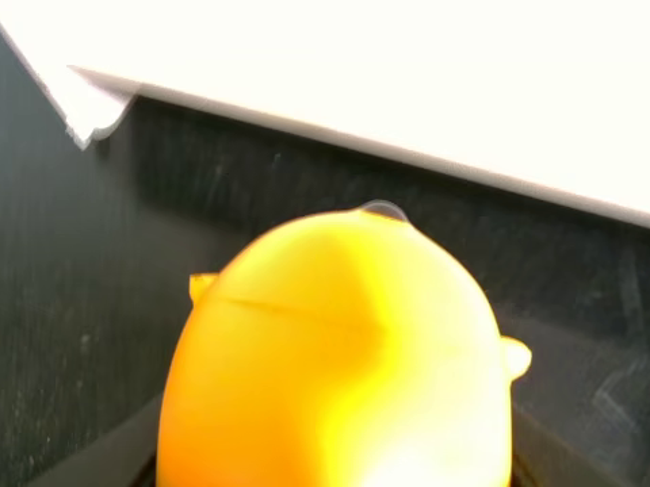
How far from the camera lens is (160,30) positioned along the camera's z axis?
23.5 centimetres

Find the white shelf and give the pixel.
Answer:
[493,110]

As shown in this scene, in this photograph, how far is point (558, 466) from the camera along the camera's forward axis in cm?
6.4

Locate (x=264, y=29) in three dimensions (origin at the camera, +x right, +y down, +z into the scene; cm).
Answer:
(-3.2, -11.3, 22.9)

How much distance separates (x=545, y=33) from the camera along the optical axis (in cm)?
22.2

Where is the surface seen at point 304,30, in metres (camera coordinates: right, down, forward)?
(-0.011, -0.111, 0.227)

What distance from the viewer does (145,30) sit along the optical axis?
0.777 feet

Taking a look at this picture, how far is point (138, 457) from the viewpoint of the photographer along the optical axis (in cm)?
6.1

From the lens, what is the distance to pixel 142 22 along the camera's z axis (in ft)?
0.78

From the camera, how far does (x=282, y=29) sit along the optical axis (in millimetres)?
228

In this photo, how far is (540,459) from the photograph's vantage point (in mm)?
65

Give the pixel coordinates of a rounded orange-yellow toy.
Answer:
[336, 353]

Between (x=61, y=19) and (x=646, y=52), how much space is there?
0.31 meters
